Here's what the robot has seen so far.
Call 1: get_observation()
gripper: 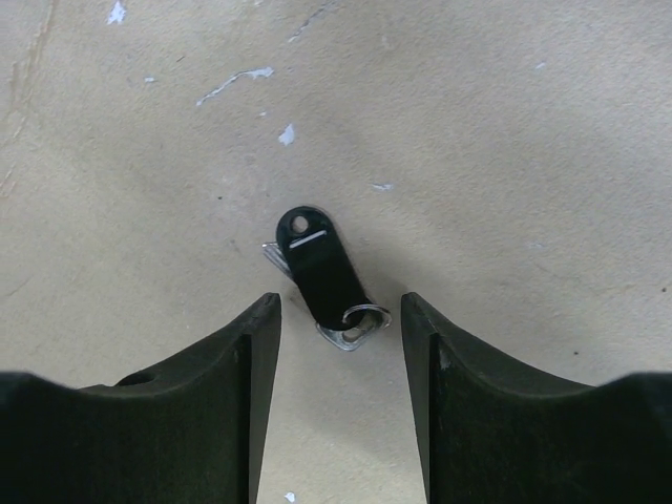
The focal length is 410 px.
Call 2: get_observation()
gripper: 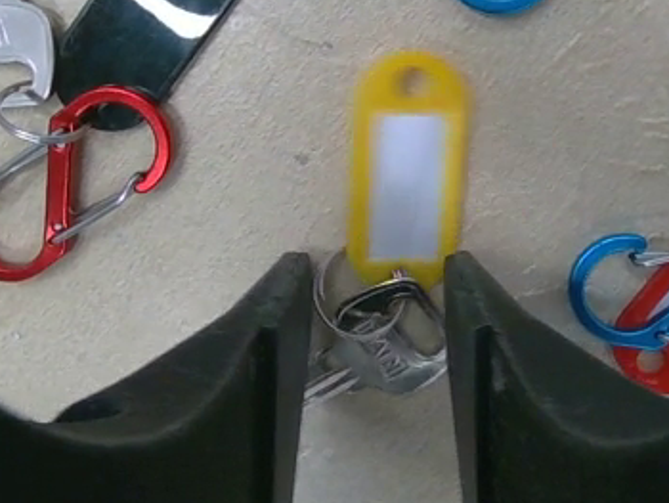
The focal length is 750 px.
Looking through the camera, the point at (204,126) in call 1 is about 14.6 cm away.
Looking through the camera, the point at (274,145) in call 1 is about 14.4 cm away.
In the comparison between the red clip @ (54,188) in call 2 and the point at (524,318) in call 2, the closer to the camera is the point at (524,318) in call 2.
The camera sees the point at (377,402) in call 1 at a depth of 16.9 cm.
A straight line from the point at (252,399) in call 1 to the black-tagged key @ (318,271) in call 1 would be 6.1 cm long.
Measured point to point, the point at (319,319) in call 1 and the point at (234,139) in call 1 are 7.2 cm apart.
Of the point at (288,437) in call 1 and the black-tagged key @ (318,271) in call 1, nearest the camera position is the black-tagged key @ (318,271) in call 1.
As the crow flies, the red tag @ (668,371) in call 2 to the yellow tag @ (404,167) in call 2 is 6.9 cm.
